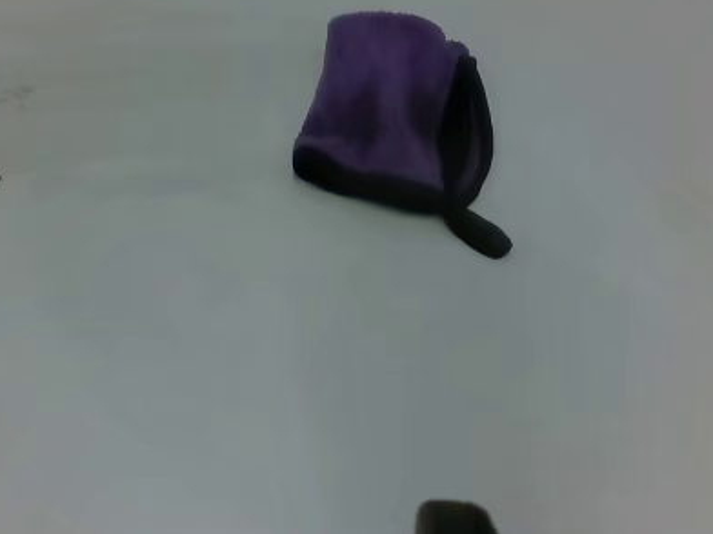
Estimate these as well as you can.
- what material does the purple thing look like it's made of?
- Soft, fuzzy fabric
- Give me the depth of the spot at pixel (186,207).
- 582 mm
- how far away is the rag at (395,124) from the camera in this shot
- 590 mm
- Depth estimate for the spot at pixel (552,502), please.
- 505 mm
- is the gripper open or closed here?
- I can't tell, since only a dark tip at the bottom edge is in view.
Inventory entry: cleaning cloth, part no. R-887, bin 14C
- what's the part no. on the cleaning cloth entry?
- The part number is R-887.
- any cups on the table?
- No, none in view
